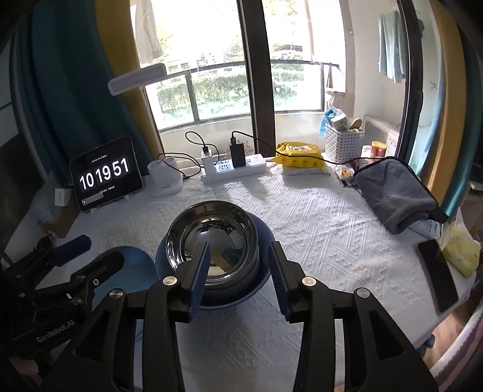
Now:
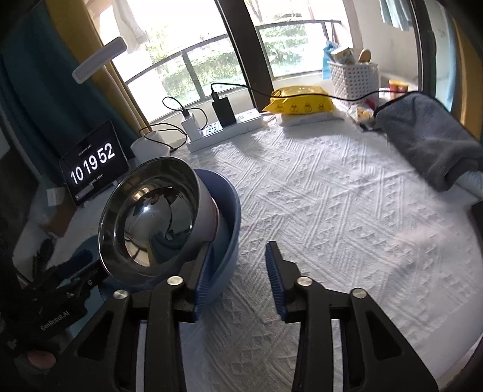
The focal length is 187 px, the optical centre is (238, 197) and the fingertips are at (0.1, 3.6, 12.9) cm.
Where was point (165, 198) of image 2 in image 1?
[222, 228]
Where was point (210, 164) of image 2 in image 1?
[225, 198]
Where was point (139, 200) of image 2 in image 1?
[202, 225]
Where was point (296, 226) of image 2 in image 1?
[295, 252]
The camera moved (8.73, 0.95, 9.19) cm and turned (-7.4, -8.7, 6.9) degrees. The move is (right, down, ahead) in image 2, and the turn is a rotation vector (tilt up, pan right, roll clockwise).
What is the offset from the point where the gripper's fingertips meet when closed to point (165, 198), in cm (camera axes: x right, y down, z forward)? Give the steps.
Same point in image 1: (222, 228)
Lens distortion: small
With the camera's turn undone = (222, 228) rotated by (7.4, 8.7, -6.9) degrees = (253, 204)
Shift in x = 253 - 165 = 88 px
Pixels from centre = 253 - 238 = 15 px
Depth = (focal length * move right - pixels from centre * move ahead) / shift = (187 * 8.73 - 15 * 9.19) / 88 = (1632.51 - 137.85) / 88 = 1494.66 / 88 = 17.0 cm
Right of the camera ≈ -7.0 cm
Down from the camera ≈ 0.1 cm
From the fingertips = (right, down, depth) - fingertips = (-7.0, 0.1, 17.0) - (0.1, 3.6, 12.9) = (-7.1, -3.5, 4.1) cm
If I closed now, would that point be between the fingertips? no
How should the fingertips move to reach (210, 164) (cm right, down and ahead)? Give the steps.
Same point in image 1: (225, 198)
Lens distortion: small
With the camera's turn undone = (225, 198) rotated by (7.4, 8.7, -6.9) degrees = (252, 174)
Shift in x = 252 - 210 = 42 px
Pixels from centre = 252 - 238 = 14 px
Depth = (focal length * move right - pixels from centre * move ahead) / shift = (187 * 8.73 - 14 * 9.19) / 42 = (1632.51 - 128.66) / 42 = 1503.85 / 42 = 35.8 cm
Right of the camera ≈ -5.4 cm
Down from the camera ≈ -6.5 cm
From the fingertips = (right, down, depth) - fingertips = (-5.4, -6.5, 35.8) - (0.1, 3.6, 12.9) = (-5.5, -10.1, 22.9) cm
If I closed now, would that point be between the fingertips? no
